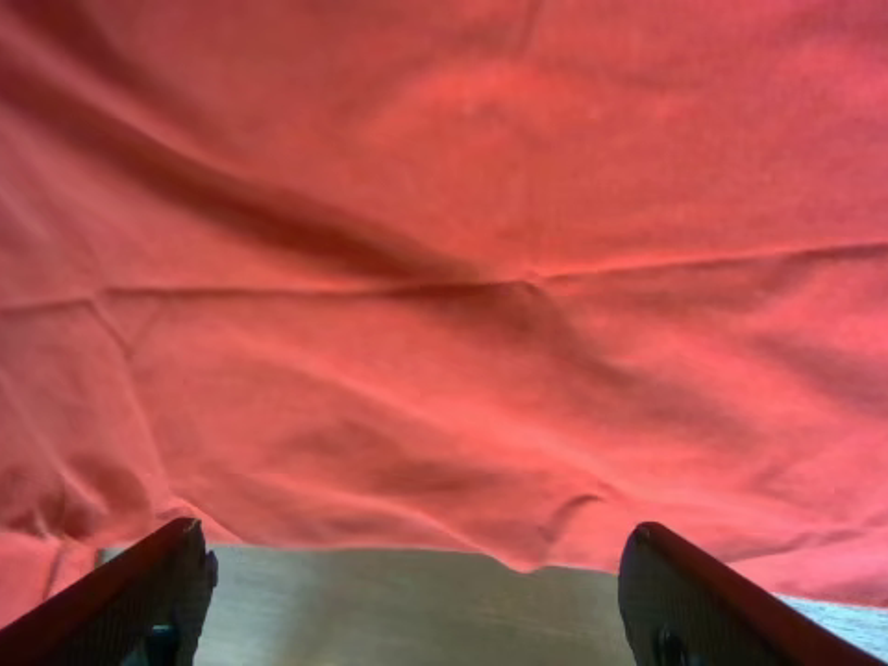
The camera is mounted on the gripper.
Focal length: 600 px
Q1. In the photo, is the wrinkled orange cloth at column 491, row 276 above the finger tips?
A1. Yes.

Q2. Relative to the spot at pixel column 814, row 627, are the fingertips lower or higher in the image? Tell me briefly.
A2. The fingertips are higher in the image.

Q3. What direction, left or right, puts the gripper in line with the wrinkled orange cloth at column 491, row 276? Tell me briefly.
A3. The wrinkled orange cloth? right.

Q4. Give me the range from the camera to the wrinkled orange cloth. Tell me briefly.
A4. Somewhere near 20 cm.

